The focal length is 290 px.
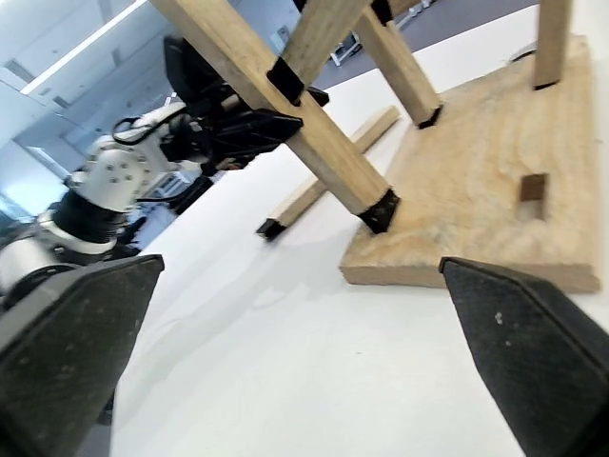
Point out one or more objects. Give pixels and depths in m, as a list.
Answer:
- board (476, 199): 0.180 m

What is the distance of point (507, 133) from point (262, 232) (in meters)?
0.256

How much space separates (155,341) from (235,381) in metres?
0.193

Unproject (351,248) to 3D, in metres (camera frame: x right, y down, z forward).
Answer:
(0.038, 0.003, 0.225)

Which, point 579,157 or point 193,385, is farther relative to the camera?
point 193,385

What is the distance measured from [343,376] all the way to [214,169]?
203 millimetres

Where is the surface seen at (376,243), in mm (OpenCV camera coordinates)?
(53, -1, 210)

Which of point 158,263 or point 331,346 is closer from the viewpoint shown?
point 158,263

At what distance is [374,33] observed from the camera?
0.824 feet

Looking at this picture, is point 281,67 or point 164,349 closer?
point 281,67

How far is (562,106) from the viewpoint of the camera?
0.187 metres

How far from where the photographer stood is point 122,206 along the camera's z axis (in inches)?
12.27

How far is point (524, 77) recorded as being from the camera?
9.26 inches

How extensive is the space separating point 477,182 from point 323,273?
5.25 inches

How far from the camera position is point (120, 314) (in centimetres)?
7.2

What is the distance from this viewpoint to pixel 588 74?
0.632 ft

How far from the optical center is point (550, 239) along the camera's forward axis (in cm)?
13.6

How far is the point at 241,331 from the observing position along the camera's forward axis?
270mm
